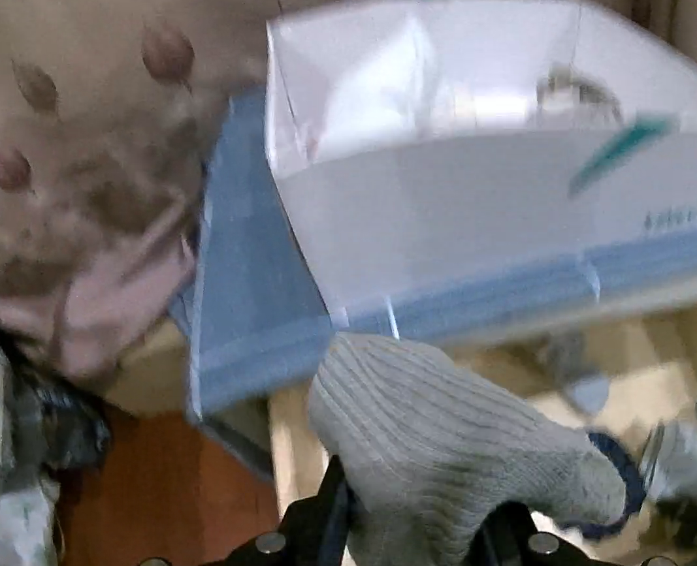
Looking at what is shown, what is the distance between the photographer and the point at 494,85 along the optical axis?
0.356 meters

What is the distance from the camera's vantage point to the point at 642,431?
0.269m

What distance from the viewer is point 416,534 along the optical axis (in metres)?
0.080

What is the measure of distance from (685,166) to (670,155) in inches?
0.87

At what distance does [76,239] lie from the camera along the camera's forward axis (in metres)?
0.528

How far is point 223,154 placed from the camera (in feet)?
1.188

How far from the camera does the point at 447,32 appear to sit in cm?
30.7

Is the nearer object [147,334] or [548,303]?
[548,303]

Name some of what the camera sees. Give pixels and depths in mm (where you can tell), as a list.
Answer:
- white box [498, 170]: 162 mm
- open wooden drawer [308, 463]: 279 mm
- beige leaf-print curtain [53, 72]

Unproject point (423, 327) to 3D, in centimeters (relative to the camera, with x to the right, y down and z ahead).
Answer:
(4.0, 2.4, 21.3)

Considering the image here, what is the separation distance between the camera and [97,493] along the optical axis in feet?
2.161

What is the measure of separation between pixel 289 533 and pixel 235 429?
0.218 meters

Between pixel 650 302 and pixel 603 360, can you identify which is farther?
pixel 603 360

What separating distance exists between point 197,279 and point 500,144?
21.8cm

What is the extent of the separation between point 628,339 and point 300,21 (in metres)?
0.414

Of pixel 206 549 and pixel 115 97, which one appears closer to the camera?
pixel 115 97

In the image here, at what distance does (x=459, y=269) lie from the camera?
0.215 m

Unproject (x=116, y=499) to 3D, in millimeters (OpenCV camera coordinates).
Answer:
(-504, 410, 645)
